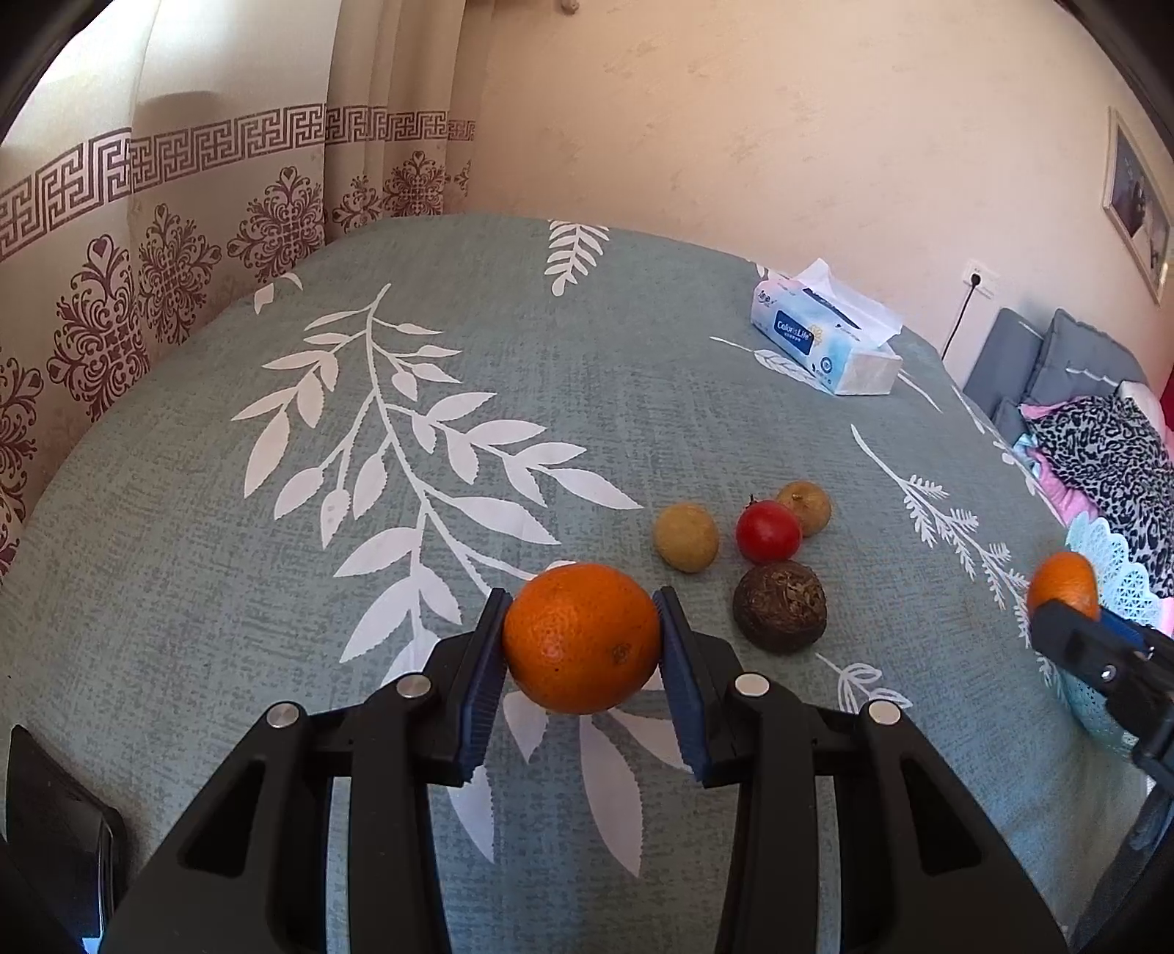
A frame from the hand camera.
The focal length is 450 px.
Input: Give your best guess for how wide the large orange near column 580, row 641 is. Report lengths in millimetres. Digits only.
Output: 37
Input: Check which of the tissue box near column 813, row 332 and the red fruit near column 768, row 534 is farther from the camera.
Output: tissue box
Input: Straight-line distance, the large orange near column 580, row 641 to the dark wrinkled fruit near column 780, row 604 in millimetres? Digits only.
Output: 92
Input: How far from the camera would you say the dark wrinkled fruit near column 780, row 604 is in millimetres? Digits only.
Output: 150
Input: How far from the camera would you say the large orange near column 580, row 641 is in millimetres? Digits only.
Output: 94
